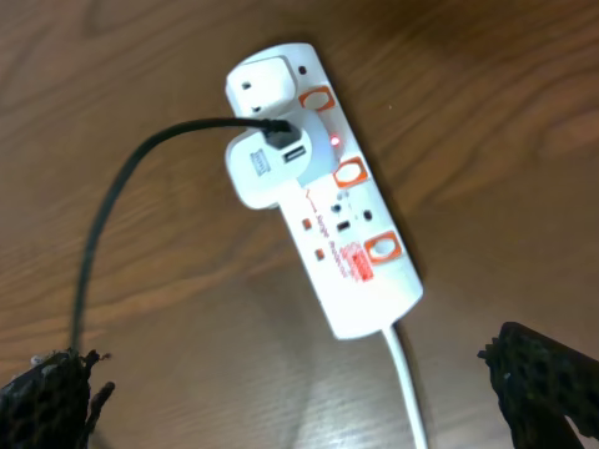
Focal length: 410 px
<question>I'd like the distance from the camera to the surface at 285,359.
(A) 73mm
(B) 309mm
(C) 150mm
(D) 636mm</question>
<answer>B</answer>
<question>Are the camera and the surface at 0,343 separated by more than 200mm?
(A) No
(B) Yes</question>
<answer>B</answer>
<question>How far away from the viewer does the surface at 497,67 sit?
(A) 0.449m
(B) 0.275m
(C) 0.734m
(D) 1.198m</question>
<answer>B</answer>
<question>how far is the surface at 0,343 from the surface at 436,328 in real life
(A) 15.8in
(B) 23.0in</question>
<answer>A</answer>
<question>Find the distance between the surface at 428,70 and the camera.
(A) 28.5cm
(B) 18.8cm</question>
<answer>A</answer>
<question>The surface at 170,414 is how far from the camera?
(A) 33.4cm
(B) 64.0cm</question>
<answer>A</answer>
